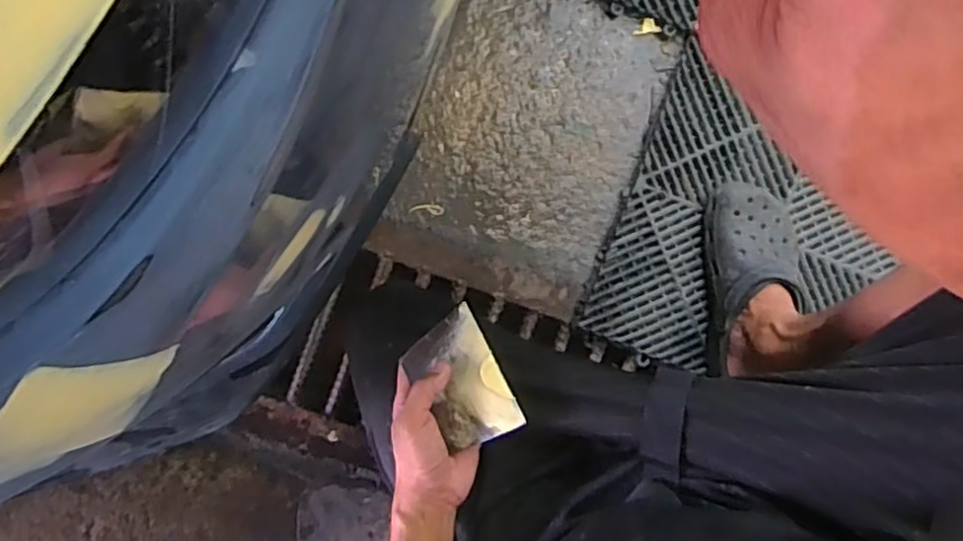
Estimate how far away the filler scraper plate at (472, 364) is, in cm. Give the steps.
Endpoints: (438, 322), (499, 436)
Actual size ~ 11.9 cm
Size in pixels = sqrt((499 - 438)**2 + (436 - 322)**2) = 129 px
Focal length ~ 680 px
Distance = focal length * actual size / size in pixels = 680 * 11.9 / 129 = 62.7 cm
